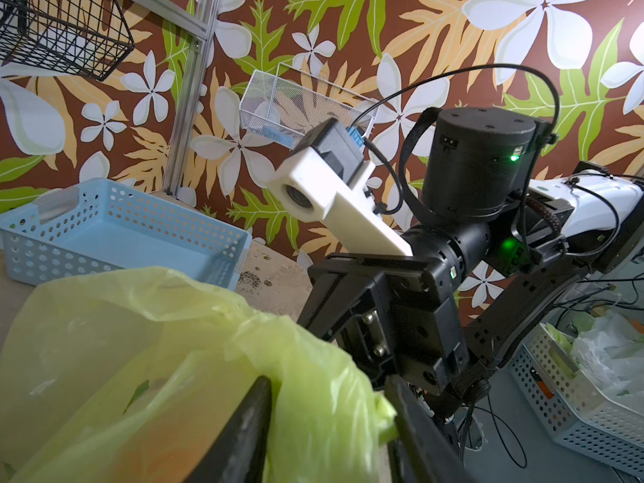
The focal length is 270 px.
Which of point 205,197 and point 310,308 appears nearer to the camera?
point 310,308

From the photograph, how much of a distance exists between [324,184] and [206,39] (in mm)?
721

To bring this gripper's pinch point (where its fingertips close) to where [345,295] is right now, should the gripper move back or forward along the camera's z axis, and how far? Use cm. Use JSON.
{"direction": "forward", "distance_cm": 5.6}

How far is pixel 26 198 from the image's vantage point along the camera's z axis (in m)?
0.467

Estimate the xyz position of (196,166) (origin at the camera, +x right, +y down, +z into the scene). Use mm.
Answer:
(-359, -203, 784)

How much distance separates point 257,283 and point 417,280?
0.492 meters

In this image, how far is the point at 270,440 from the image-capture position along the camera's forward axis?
0.078m

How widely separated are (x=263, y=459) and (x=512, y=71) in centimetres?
74.4

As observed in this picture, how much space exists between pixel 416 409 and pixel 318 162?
107 mm

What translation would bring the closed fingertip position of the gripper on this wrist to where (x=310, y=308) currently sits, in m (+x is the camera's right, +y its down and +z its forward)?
(-0.009, -0.012, 0.068)

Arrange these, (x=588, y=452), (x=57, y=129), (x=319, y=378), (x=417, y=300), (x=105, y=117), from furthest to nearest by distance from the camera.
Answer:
(x=588, y=452), (x=105, y=117), (x=57, y=129), (x=417, y=300), (x=319, y=378)

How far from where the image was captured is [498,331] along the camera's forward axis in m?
0.410

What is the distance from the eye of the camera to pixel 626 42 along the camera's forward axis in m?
0.505

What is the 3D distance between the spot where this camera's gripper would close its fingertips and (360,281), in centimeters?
6.6

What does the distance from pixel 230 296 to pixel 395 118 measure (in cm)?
62.0

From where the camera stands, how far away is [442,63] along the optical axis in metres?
0.575

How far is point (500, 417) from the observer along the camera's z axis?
567 mm

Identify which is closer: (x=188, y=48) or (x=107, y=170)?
(x=107, y=170)

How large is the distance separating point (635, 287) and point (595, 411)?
32.8 cm

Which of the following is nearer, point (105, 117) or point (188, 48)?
point (105, 117)

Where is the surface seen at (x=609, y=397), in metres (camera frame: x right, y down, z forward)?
(0.582, 0.296, 0.535)

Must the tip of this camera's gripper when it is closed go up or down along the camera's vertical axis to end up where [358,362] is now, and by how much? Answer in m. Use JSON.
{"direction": "down", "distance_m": 0.020}

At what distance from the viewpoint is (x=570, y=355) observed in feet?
1.940

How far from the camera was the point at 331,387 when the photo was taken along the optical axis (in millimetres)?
77

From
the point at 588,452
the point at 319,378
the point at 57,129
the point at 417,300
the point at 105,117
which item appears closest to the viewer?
the point at 319,378

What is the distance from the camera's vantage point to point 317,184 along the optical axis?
0.455ft

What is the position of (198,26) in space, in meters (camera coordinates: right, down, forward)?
(-0.277, -0.453, 0.610)
